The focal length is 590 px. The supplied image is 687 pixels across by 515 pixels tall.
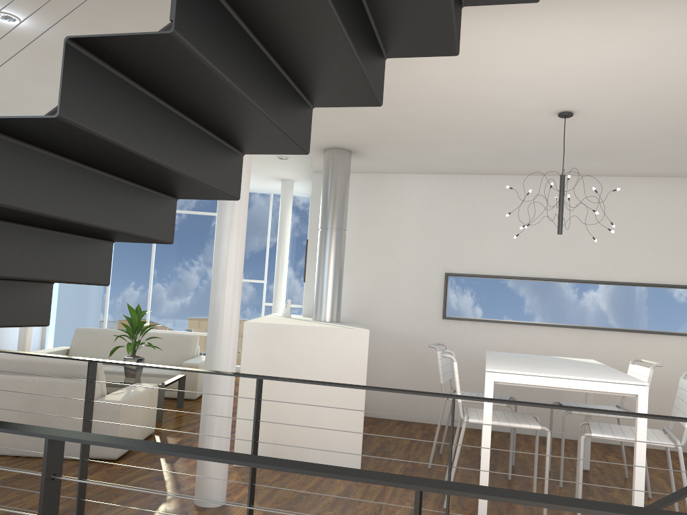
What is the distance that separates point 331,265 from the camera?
15.1 ft

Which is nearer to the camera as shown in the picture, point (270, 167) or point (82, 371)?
point (82, 371)

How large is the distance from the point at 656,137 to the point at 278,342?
2.75 metres

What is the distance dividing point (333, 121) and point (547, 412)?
2.97 metres

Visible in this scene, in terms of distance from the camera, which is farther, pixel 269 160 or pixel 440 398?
pixel 269 160

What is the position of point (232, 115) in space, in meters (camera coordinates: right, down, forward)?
(-0.31, -0.44, 1.67)

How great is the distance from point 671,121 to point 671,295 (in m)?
1.89

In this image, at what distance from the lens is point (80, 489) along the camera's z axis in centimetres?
226

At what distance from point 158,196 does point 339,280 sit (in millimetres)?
2663

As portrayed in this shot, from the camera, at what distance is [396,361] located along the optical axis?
5281 mm

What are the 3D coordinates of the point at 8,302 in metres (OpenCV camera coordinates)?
(-1.16, 0.10, 2.05)

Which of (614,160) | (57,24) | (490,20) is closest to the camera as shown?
(490,20)

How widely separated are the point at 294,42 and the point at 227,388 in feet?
5.77

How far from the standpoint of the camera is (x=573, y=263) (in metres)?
4.99

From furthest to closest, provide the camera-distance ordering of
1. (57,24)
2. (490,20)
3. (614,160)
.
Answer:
(614,160) → (57,24) → (490,20)

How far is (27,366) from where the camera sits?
3460 mm

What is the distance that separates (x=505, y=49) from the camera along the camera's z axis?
8.93 ft

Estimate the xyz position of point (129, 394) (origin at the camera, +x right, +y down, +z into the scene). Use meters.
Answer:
(-1.31, 0.74, 3.64)

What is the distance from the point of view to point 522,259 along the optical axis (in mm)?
5084

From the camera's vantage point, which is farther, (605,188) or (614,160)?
(605,188)

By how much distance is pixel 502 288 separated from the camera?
5.19m

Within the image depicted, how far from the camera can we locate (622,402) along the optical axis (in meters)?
3.81

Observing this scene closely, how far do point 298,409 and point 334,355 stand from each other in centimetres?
38
